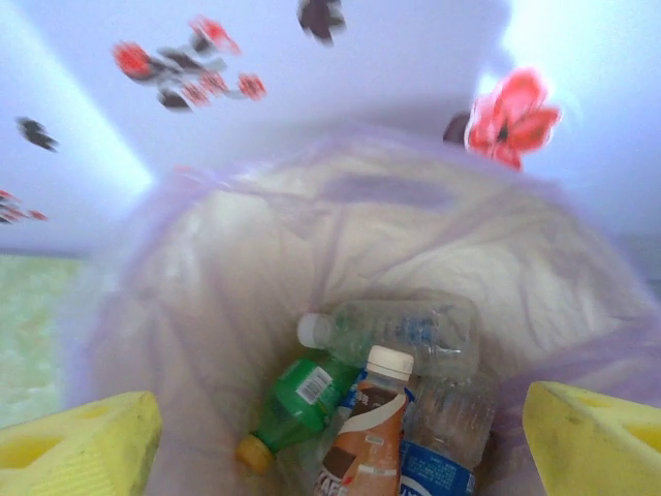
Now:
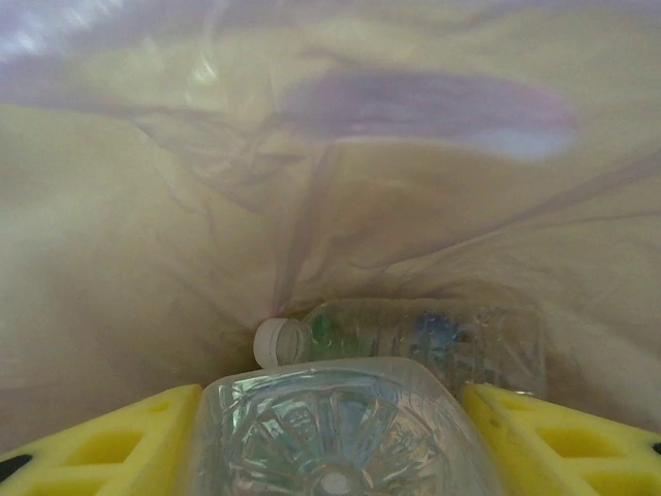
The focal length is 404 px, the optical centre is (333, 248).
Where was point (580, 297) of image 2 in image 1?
[481, 288]
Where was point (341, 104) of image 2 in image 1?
[350, 189]
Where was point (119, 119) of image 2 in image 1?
[258, 196]
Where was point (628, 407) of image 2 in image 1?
[512, 352]
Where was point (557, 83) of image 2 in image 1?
[438, 183]
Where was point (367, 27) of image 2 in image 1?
[359, 162]
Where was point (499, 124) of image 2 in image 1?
[422, 198]
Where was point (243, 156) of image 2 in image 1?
[303, 211]
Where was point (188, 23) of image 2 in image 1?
[292, 163]
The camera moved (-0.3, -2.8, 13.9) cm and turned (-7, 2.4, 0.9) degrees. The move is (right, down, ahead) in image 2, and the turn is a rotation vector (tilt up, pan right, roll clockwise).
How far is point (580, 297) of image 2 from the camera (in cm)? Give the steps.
Match in image 1: (481, 288)
Lens distortion: small
Without the rotation = (481, 288) rotated by (7, -2.4, -0.9) degrees = (462, 236)
Shift in x = 462 − 580 = -118 px
Pixels from centre = 462 − 333 = 129 px
Depth = (focal length × move right − pixels from centre × move ahead) ÷ shift = (404 × (-0.3) − 129 × 13.9) ÷ (-118) = (-121.2 − 1793.1) ÷ (-118) = -1914.3 ÷ (-118) = 16.2 cm
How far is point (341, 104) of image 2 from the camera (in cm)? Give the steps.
Match in image 1: (350, 189)
Lens distortion: small
Without the rotation = (350, 189) rotated by (7, -2.4, -0.9) degrees = (332, 137)
Shift in y = 137 − 104 = 33 px
Pixels from centre = 137 − 248 = -111 px
Depth = (focal length × move down − pixels from centre × move ahead) ÷ shift = (404 × (-2.8) − (-111) × 13.9) ÷ 33 = (-1131.2 − (-1542.9)) ÷ 33 = 411.7 ÷ 33 = 12.5 cm
